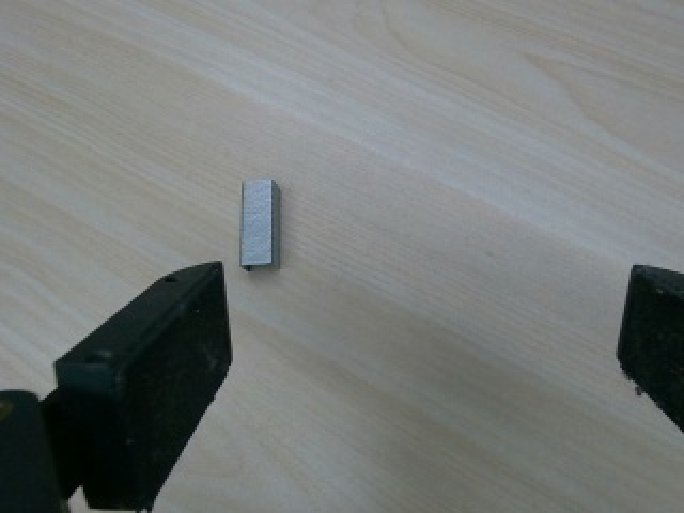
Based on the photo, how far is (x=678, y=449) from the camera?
0.474 ft

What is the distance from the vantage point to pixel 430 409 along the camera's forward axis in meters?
0.162

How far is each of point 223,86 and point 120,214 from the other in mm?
71

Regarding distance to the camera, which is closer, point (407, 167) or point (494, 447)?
point (494, 447)

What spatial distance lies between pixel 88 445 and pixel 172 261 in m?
0.134

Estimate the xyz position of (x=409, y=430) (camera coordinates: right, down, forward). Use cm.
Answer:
(2.4, 6.1, 16.1)

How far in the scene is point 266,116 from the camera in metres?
0.204

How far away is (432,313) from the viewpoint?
0.170 metres

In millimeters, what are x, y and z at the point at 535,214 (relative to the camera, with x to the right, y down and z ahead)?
(75, -16, 173)

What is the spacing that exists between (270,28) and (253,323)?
13.5 centimetres

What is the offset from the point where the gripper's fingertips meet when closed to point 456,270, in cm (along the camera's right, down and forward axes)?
(2.4, -0.1, 6.2)

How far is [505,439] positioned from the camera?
15.5cm

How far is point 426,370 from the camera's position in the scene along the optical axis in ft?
0.542

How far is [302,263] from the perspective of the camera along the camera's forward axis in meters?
0.184

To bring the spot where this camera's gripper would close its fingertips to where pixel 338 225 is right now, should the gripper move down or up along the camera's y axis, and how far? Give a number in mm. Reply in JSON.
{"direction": "up", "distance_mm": 19}

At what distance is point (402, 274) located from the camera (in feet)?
0.576

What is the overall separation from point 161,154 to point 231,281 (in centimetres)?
6.7

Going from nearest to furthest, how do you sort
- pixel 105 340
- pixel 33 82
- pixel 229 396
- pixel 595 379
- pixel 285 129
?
pixel 105 340, pixel 595 379, pixel 229 396, pixel 285 129, pixel 33 82

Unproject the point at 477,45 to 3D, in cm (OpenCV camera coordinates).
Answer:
(5.9, -9.2, 19.6)

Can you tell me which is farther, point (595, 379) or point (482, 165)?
point (482, 165)

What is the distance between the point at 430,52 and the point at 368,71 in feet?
0.093

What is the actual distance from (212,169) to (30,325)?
0.311 ft

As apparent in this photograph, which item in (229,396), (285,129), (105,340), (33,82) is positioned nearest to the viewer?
(105,340)

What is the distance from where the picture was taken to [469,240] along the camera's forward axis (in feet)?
0.574

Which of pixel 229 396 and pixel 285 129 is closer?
pixel 229 396

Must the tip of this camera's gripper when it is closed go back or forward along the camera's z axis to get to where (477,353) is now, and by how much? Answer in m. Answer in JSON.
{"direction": "forward", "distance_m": 0.053}

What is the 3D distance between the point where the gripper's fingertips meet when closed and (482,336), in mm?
67
